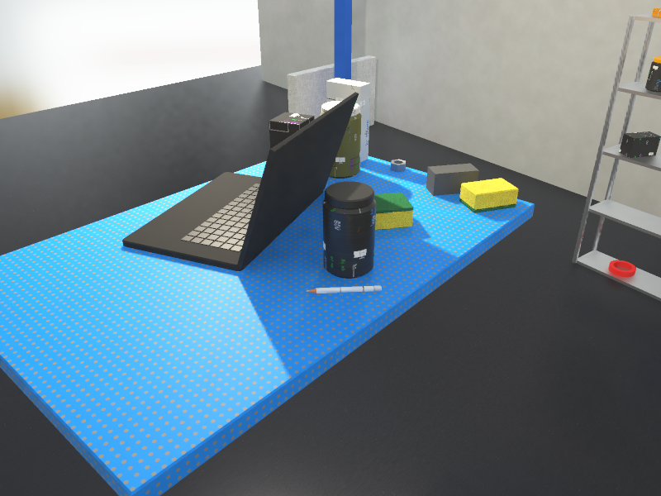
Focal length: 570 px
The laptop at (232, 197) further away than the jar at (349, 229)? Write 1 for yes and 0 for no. 1
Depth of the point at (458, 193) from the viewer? 1.158 m
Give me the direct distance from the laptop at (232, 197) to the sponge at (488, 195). 0.489 m
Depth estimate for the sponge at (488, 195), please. 1.068 m
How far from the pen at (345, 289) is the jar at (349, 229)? 0.088 m
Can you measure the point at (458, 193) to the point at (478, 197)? 0.098 m
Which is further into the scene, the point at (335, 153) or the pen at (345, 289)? The point at (335, 153)
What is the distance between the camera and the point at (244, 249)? 0.867 m
